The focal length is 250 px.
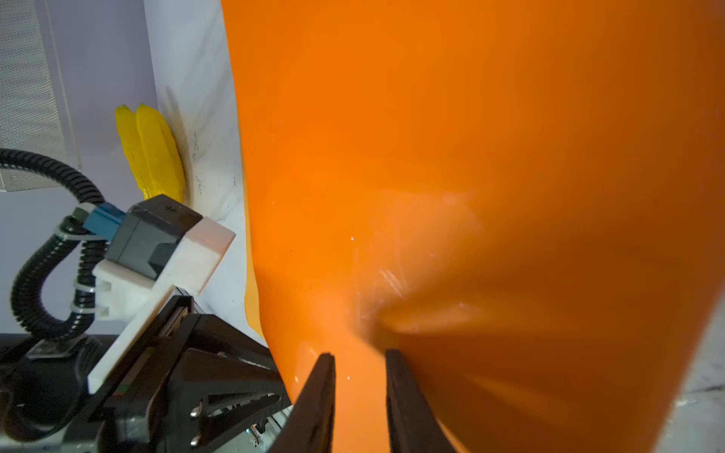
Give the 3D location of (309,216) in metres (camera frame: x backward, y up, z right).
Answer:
(-0.105, 0.001, -0.020)

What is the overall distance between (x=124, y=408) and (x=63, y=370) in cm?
5.1

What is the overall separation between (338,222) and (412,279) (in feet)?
0.107

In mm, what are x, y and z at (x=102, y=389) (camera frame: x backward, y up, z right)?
(-125, -78, -126)

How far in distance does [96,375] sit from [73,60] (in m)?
0.555

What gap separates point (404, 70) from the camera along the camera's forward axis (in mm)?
68

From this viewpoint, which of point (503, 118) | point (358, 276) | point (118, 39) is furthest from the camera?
point (118, 39)

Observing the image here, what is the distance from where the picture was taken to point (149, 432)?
0.121m

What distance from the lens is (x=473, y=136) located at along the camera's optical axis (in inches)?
2.39

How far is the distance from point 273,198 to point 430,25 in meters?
0.090

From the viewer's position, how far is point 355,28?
0.072 m

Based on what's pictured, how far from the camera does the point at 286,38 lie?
3.59 inches

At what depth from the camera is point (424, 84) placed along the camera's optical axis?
0.066m

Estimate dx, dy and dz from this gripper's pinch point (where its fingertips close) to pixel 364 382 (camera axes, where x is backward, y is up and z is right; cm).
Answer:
(-1.3, -1.4, 0.4)

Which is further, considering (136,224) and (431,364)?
(136,224)

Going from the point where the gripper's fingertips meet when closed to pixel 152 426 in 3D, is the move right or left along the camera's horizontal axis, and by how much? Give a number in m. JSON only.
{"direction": "left", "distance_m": 0.099}

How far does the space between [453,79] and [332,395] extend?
0.095 meters

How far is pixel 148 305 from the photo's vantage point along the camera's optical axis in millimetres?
127

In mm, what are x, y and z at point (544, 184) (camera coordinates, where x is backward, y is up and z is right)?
(-56, 7, 41)

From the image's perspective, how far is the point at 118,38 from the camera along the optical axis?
45.5 cm

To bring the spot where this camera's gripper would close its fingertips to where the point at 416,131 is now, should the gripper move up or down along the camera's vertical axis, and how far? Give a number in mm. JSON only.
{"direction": "up", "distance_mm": 73}

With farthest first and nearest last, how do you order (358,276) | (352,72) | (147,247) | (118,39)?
(118,39)
(147,247)
(358,276)
(352,72)

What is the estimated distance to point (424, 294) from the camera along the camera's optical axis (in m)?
0.085

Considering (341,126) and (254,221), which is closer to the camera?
(341,126)

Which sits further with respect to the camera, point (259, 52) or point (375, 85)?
point (259, 52)

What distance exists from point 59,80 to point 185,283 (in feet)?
1.806

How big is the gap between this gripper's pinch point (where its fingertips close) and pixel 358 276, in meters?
0.030
